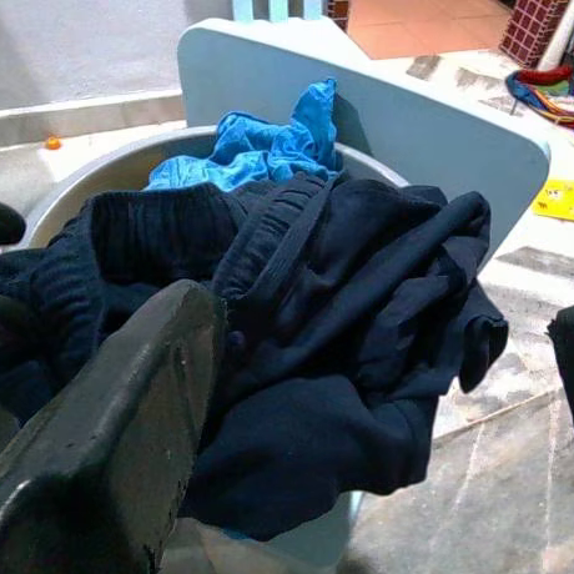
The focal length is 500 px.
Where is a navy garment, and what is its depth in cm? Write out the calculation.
Pixel: (361, 308)
Edges: (223, 192), (255, 536)
Size in the image = sqrt((255 - 223)**2 + (536 - 192)**2) = 345 px
Real size ~ 17.9 cm
Distance from the camera = focal length * real size / size in the image = 500 * 17.9 / 345 = 25.9 cm
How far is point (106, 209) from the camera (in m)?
0.25
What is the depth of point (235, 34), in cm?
45.1
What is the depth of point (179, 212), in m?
0.26
